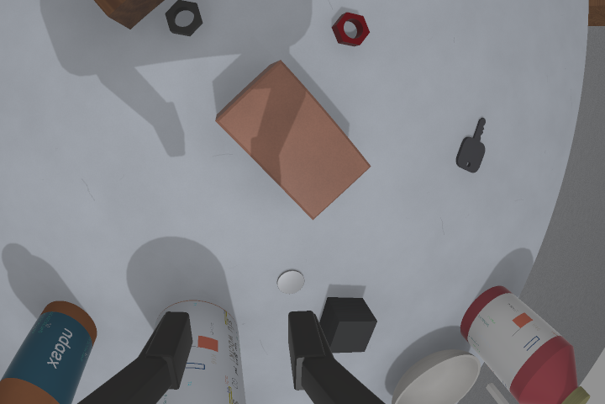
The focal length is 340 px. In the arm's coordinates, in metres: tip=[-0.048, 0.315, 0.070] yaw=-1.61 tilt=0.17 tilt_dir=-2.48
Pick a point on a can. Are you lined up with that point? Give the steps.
Can: at (208, 358)
Spot straight below the gripper: (229, 219)
Error right in the image ≈ -0.020 m
Error up in the image ≈ -0.063 m
Image right, in the arm's axes = (cos(yaw), sin(yaw)) = (cos(-1.61), sin(-1.61)) = (-0.039, -0.999)
Image up, in the arm's axes = (-sin(yaw), cos(yaw)) = (0.999, -0.039)
Move = error right * image right + error up * image up = -0.020 * (-0.039, -0.999) + (-0.063) * (0.999, -0.039) = (-0.062, 0.022) m
Target = tip + move = (-0.048, 0.315) + (-0.062, 0.022) = (-0.110, 0.337) m
Distance to move = sqrt((-0.062)^2 + 0.022^2) = 0.066 m
Lined up (within 0.02 m)? 0.066 >= 0.02, so no
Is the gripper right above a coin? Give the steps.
Coin: at (290, 281)
Spot straight below the gripper: (229, 219)
Error right in the image ≈ 0.041 m
Error up in the image ≈ -0.050 m
Image right, in the arm's axes = (cos(yaw), sin(yaw)) = (cos(-1.61), sin(-1.61)) = (-0.039, -0.999)
Image up, in the arm's axes = (-sin(yaw), cos(yaw)) = (0.999, -0.039)
Move = error right * image right + error up * image up = 0.041 * (-0.039, -0.999) + (-0.050) * (0.999, -0.039) = (-0.052, -0.039) m
Target = tip + move = (-0.048, 0.315) + (-0.052, -0.039) = (-0.100, 0.276) m
Distance to move = sqrt((-0.052)^2 + (-0.039)^2) = 0.065 m
Lined up (within 0.02 m)? 0.065 >= 0.02, so no
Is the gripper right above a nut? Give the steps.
Nut: at (179, 8)
Spot straight below the gripper: (229, 219)
Error right in the image ≈ -0.025 m
Error up in the image ≈ 0.134 m
Image right, in the arm's axes = (cos(yaw), sin(yaw)) = (cos(-1.61), sin(-1.61)) = (-0.039, -0.999)
Image up, in the arm's axes = (-sin(yaw), cos(yaw)) = (0.999, -0.039)
Move = error right * image right + error up * image up = -0.025 * (-0.039, -0.999) + 0.134 * (0.999, -0.039) = (0.135, 0.020) m
Target = tip + move = (-0.048, 0.315) + (0.135, 0.020) = (0.087, 0.335) m
Distance to move = sqrt(0.135^2 + 0.020^2) = 0.136 m
Lined up (within 0.02 m)? 0.136 >= 0.02, so no
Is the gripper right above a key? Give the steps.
Key: at (471, 150)
Spot straight below the gripper: (229, 219)
Error right in the image ≈ 0.184 m
Error up in the image ≈ 0.045 m
Image right, in the arm's axes = (cos(yaw), sin(yaw)) = (cos(-1.61), sin(-1.61)) = (-0.039, -0.999)
Image up, in the arm's axes = (-sin(yaw), cos(yaw)) = (0.999, -0.039)
Move = error right * image right + error up * image up = 0.184 * (-0.039, -0.999) + 0.045 * (0.999, -0.039) = (0.038, -0.186) m
Target = tip + move = (-0.048, 0.315) + (0.038, -0.186) = (-0.010, 0.129) m
Distance to move = sqrt(0.038^2 + (-0.186)^2) = 0.190 m
Lined up (within 0.02 m)? 0.190 >= 0.02, so no
